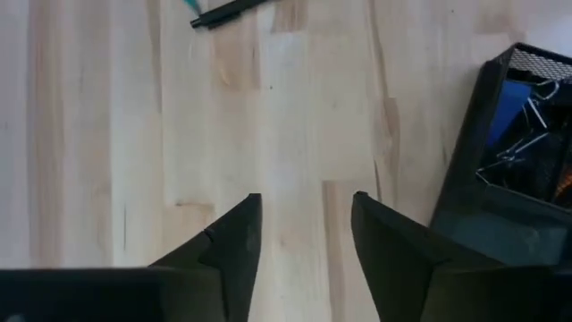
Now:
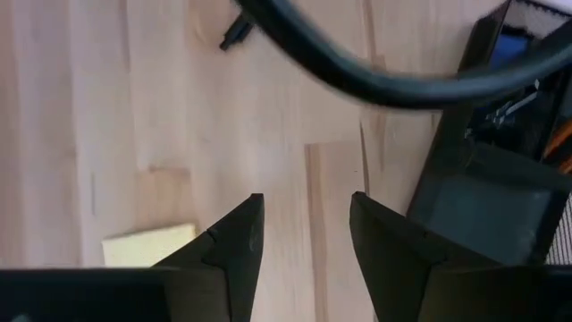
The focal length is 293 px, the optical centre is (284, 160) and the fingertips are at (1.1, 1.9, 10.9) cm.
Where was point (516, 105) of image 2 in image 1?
[526, 145]
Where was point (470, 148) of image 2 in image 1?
[482, 187]
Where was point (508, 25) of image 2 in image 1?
[513, 67]
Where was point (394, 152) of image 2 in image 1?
[407, 188]
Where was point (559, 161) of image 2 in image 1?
[570, 201]
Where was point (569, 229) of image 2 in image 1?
out of view
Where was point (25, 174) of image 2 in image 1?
[65, 209]
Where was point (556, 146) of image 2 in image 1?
[567, 184]
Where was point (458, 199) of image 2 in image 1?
[471, 237]
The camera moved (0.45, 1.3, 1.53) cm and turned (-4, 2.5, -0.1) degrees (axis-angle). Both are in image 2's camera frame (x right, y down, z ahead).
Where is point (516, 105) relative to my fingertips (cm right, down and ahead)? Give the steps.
In image 1: (526, 145)
Lens distortion: small
With the camera's turn undone = (526, 145) rotated by (4, -2.5, 0.1) degrees = (507, 126)
Parallax in y = 126 - 105 = 21 px
Pixels from centre = 126 - 160 = -34 px
Depth = (focal length * move down - pixels from centre * move ahead) / parallax = (293 * 1.3 - (-34) * 1.53) / 21 = (380.9 - (-52.02)) / 21 = 432.92 / 21 = 20.6 cm
Right of the camera: about 16.6 cm
Down from the camera: about -4.0 cm
Offset = (right, down, depth) - fingertips = (16.6, -4.0, 20.6) - (1.1, 1.9, 10.9) = (15.5, -5.9, 9.7) cm
Between the fingers? no
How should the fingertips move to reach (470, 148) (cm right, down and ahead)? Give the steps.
In image 1: (482, 187)
Lens distortion: small
With the camera's turn undone = (482, 187) rotated by (4, -2.5, 0.1) degrees = (463, 166)
Parallax in y = 166 - 148 = 18 px
Pixels from centre = 166 - 160 = 6 px
Depth = (focal length * move down - pixels from centre * move ahead) / parallax = (293 * 1.3 - 6 * 1.53) / 18 = (380.9 - 9.18) / 18 = 371.72 / 18 = 20.7 cm
Right of the camera: about 13.3 cm
Down from the camera: about -0.8 cm
Offset = (right, down, depth) - fingertips = (13.3, -0.8, 20.7) - (1.1, 1.9, 10.9) = (12.2, -2.7, 9.8) cm
Between the fingers? no
